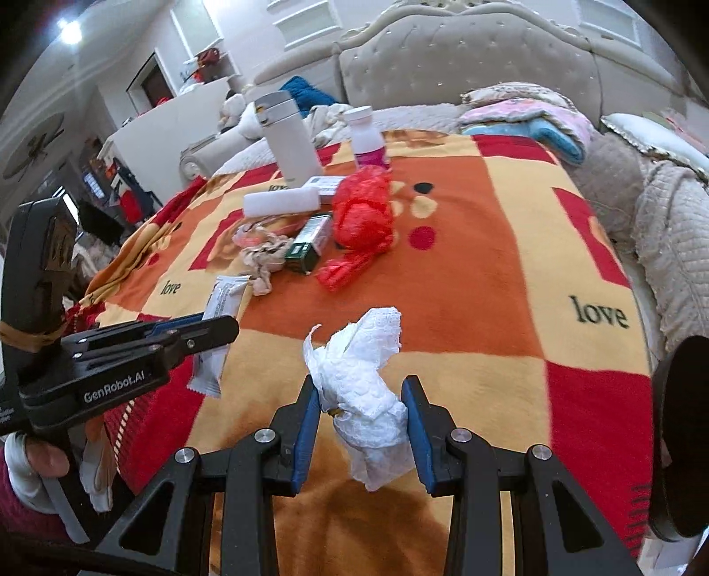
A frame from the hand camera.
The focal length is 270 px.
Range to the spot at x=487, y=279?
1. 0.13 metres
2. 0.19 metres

2. 0.19 metres

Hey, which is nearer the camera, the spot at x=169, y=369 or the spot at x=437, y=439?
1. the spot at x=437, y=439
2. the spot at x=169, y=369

1. the spot at x=437, y=439

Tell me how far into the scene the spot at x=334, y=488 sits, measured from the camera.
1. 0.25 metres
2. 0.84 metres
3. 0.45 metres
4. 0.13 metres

4. 0.13 metres

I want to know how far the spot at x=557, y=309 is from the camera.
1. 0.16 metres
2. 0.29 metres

1. 0.16 metres

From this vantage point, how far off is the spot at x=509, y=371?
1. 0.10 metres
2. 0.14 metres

2. 0.14 metres

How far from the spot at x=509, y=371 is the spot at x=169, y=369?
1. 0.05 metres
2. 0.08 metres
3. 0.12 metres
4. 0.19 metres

4. 0.19 metres

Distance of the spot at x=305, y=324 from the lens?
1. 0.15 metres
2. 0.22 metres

2. 0.22 metres

